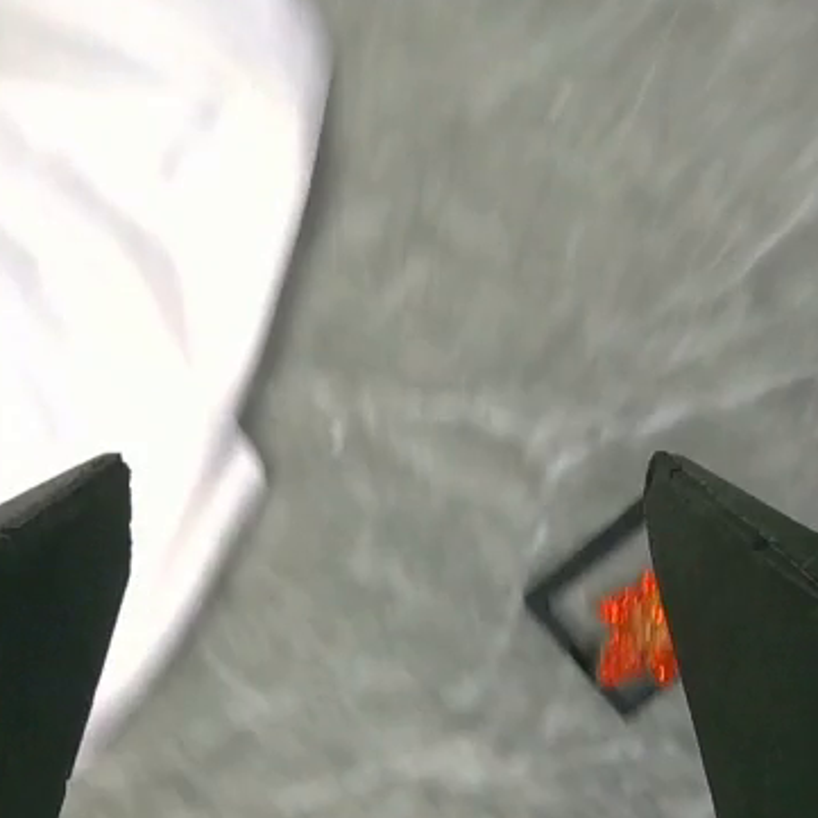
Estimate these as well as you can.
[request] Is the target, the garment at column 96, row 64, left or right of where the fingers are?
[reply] left
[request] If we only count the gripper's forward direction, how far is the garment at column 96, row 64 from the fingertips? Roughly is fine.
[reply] roughly 19 cm
